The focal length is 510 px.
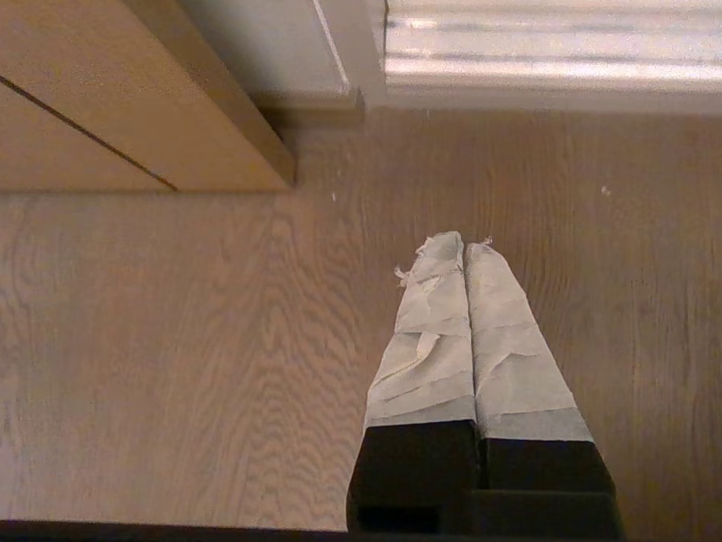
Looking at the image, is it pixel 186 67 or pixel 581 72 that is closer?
pixel 186 67

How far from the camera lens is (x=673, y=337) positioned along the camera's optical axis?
0.570 metres

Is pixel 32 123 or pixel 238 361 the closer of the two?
pixel 32 123

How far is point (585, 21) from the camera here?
581mm

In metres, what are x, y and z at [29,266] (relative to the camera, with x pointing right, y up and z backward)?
(-0.435, 0.006, -0.711)

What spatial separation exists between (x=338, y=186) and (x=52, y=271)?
0.393m

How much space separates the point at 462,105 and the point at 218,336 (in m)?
0.429

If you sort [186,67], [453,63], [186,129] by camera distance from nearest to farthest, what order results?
[186,67] < [186,129] < [453,63]

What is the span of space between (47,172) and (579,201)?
631 millimetres

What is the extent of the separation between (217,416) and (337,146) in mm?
374

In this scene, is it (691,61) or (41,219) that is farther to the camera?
(41,219)

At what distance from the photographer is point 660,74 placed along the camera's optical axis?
55.9 centimetres

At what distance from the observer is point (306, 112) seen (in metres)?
0.655

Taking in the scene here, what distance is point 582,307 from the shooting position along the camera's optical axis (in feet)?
1.945

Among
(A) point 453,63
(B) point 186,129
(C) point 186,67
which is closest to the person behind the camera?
(C) point 186,67

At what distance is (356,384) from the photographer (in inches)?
24.37

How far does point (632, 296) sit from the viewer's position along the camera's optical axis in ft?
1.921

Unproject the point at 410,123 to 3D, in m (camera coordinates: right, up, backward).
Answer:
(0.066, 0.194, -0.667)

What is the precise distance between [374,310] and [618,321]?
0.971 ft

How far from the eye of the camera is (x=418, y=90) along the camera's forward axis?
0.635 m

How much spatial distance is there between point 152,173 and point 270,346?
0.798ft

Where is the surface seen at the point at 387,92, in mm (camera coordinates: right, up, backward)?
(35, 226, -643)

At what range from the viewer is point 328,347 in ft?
2.072
